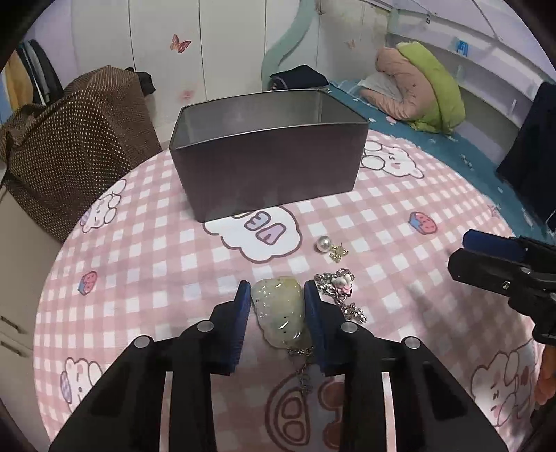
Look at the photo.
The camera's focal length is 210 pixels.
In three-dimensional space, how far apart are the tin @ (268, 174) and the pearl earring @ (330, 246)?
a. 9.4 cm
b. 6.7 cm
b
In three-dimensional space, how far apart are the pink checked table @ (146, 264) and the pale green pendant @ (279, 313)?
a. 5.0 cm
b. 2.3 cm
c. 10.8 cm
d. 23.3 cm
c
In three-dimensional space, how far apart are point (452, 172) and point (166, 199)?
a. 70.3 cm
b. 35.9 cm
b
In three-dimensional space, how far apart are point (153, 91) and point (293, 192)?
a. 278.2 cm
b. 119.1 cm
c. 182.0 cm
b
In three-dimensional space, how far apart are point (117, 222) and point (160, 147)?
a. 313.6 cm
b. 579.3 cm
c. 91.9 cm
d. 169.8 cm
c
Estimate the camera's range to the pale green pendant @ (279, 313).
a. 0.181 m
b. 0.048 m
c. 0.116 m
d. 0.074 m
c
